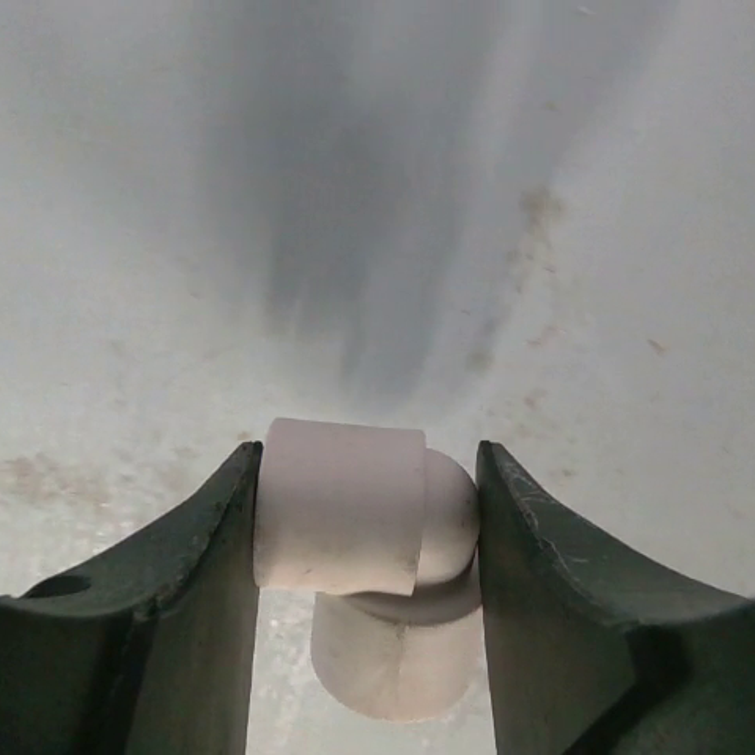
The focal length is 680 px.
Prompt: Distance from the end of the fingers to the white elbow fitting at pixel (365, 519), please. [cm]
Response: 3.2 centimetres.

